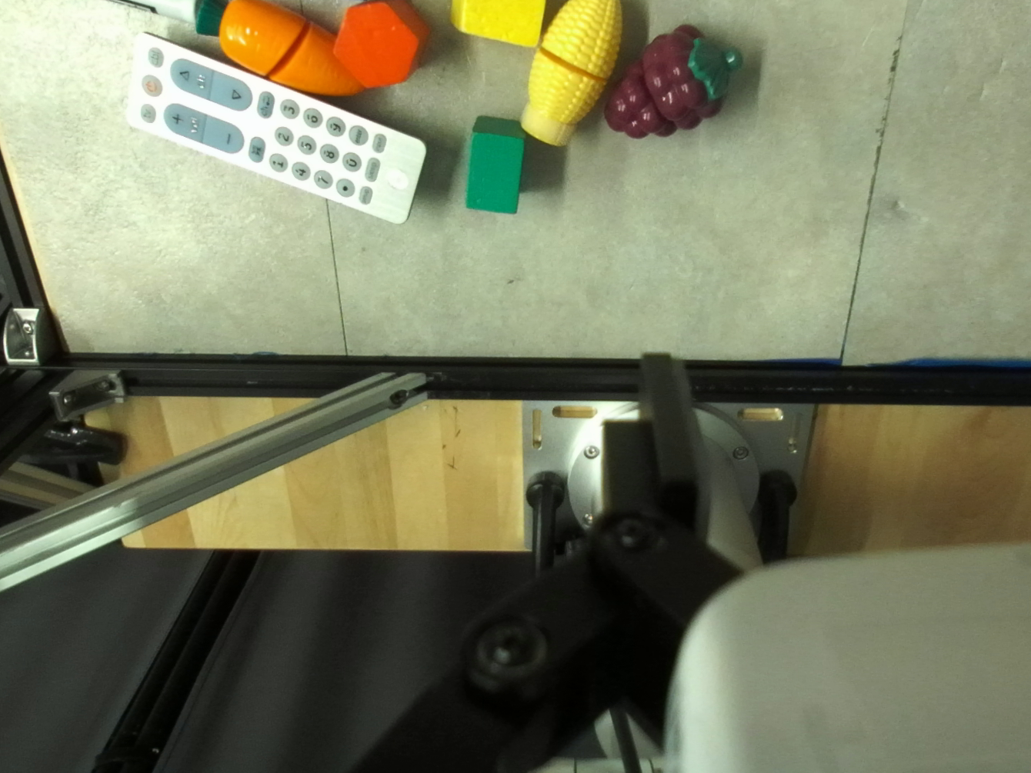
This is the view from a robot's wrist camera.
**Question:** Tell me how wide the remote is.
**Answer:** 1.8 inches

**Question:** What's the physical length of the remote?
**Answer:** 5.9 inches

**Question:** Say the depth of the remote.
**Answer:** 16.4 inches

